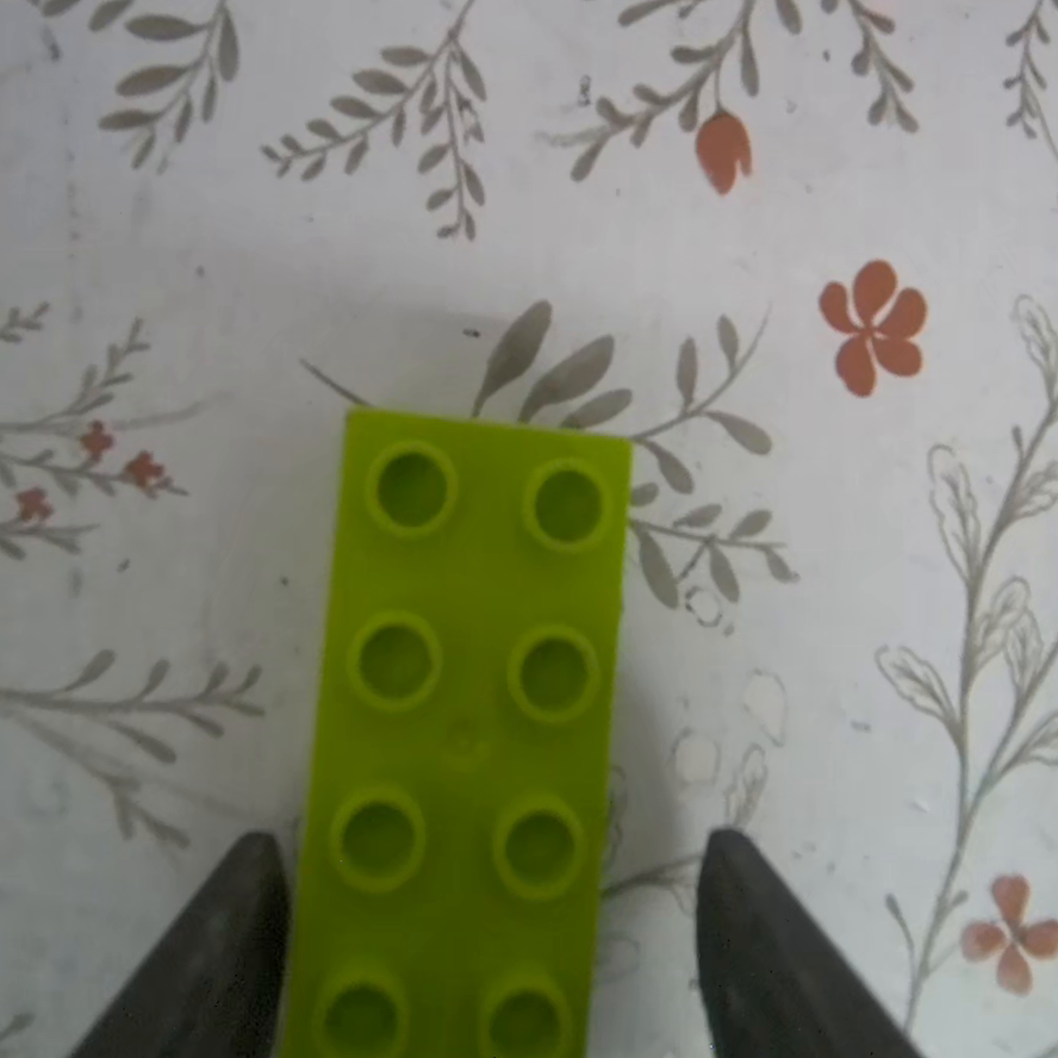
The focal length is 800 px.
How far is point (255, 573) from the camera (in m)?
0.10
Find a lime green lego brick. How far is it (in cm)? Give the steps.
Location: (470, 739)
Edge pixels: (315, 742), (610, 771)
Size in pixels = sqrt((610 - 315)^2 + (771 - 742)^2) = 296 px
True size: about 2.9 cm
Depth = focal length * true size / size in pixels = 800 * 2.9 / 296 = 7.8 cm
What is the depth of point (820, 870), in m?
0.10
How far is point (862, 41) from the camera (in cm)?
10.9
